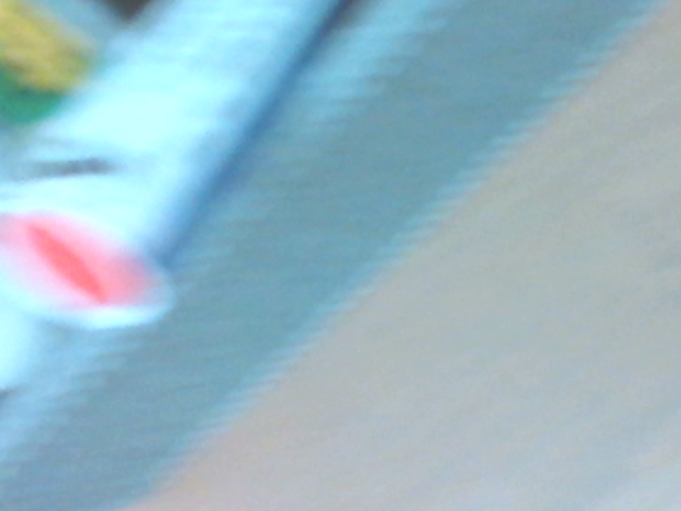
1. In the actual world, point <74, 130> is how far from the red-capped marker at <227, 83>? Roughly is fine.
~2 centimetres
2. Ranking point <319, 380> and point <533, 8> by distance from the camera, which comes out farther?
Point <319, 380> is farther.
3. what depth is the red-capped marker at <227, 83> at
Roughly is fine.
Roughly 17 centimetres from the viewpoint.
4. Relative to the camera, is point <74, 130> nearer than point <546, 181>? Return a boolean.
True
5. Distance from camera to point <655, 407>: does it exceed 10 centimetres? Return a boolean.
True
